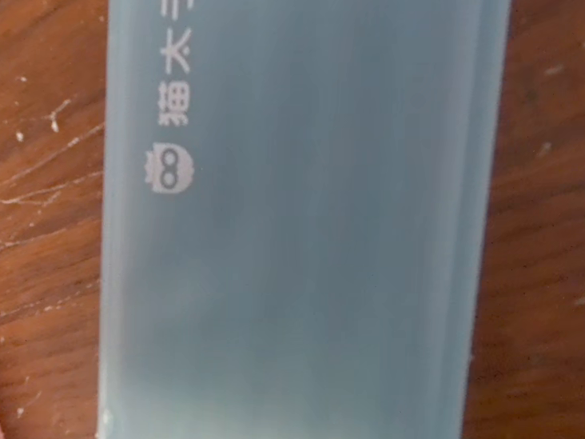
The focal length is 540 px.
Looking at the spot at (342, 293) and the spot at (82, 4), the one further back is the spot at (82, 4).
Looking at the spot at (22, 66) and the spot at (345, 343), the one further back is the spot at (22, 66).
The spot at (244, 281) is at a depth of 96 millimetres.
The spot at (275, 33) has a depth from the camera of 92 millimetres.
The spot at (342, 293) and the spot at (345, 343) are 8 millimetres apart.
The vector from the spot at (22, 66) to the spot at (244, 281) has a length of 86 millimetres.
